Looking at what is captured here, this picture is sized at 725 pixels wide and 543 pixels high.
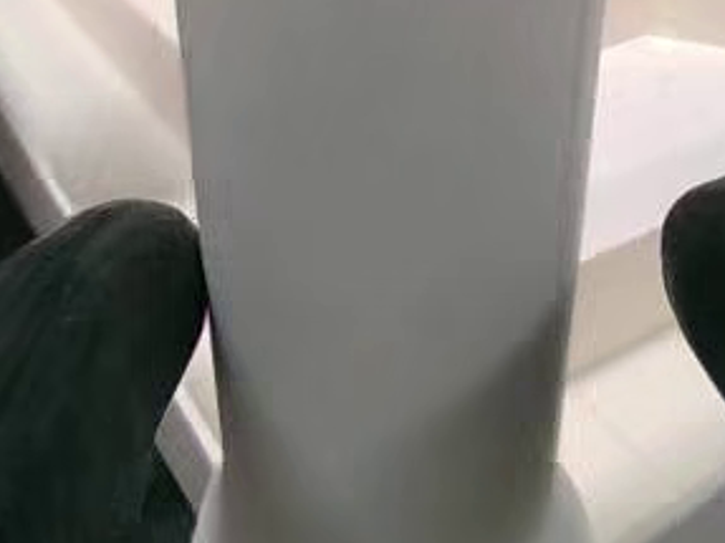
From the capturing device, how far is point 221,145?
0.09 metres

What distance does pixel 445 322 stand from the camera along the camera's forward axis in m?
0.09

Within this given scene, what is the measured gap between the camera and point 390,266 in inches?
3.24

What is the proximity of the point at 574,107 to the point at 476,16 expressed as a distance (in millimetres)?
16

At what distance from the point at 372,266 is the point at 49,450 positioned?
0.096ft

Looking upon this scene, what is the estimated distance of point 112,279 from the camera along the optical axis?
80 mm

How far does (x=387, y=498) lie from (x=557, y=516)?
2.3cm

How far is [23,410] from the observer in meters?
0.07

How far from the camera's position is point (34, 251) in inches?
3.34

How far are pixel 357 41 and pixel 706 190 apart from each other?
4.2 cm

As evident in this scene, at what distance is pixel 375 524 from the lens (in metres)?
0.09

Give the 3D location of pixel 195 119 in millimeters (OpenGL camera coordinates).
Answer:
(-15, 14, -90)

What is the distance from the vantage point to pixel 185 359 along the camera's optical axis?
3.61 inches

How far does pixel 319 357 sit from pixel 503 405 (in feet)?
0.06

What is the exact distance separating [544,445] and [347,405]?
22 millimetres

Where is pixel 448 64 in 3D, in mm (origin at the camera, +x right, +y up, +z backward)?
(6, 15, -75)

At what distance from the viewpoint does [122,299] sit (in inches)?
3.12

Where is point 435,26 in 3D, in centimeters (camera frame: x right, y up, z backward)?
(0.5, 1.8, -7.3)
